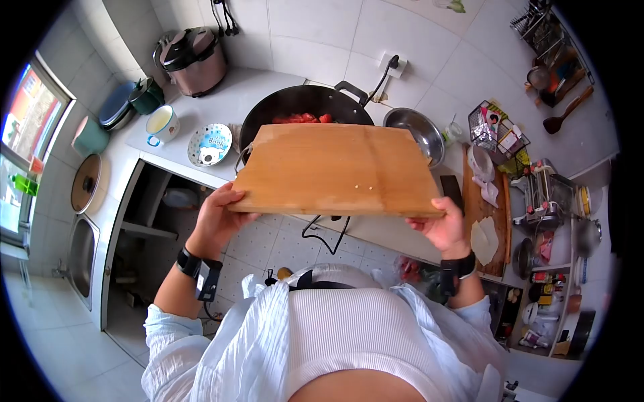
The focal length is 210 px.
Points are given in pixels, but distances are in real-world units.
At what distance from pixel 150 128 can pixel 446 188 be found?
1256mm

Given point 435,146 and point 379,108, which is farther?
point 379,108

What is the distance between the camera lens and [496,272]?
0.585 metres

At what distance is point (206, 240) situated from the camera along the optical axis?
11.11 inches

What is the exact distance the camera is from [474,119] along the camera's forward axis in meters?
0.561

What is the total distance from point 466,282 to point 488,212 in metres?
0.647

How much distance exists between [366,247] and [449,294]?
1062 millimetres

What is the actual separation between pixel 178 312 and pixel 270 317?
0.169 meters

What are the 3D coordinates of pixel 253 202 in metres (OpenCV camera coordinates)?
(-0.088, -0.007, 0.307)

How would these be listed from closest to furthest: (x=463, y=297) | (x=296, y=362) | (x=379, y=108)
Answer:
(x=296, y=362)
(x=463, y=297)
(x=379, y=108)

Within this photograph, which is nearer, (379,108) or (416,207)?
(416,207)

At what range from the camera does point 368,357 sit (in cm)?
17.1

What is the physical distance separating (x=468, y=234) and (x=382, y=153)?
1.985 ft

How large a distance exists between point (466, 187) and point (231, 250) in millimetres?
1374

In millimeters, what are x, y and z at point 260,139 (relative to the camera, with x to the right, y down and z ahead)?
(-108, -144, 418)

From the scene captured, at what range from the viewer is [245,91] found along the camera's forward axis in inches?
31.92

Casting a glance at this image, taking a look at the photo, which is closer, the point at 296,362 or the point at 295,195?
the point at 296,362

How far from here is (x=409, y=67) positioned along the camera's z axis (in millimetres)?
541

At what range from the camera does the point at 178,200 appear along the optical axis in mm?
1161

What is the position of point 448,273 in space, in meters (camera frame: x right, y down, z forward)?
(0.221, 0.108, 0.264)

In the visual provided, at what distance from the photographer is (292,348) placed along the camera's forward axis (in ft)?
0.592

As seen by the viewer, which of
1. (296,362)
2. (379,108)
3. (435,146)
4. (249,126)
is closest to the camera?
(296,362)

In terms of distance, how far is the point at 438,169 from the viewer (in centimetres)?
70.7
